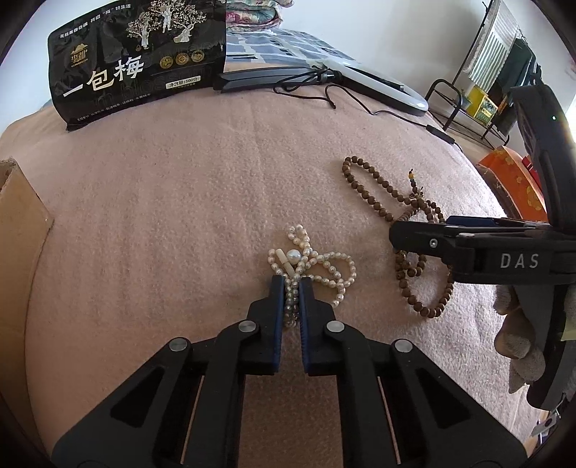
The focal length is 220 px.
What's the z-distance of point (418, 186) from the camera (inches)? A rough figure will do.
Roughly 8 in from the viewpoint.

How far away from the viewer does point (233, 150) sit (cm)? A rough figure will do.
Approximately 17 cm.

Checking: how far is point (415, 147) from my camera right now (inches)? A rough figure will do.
About 10 in from the camera.

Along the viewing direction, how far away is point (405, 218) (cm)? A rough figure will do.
It's about 16 cm away.

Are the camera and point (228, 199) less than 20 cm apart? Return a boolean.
True

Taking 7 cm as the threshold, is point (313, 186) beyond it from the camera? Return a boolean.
True

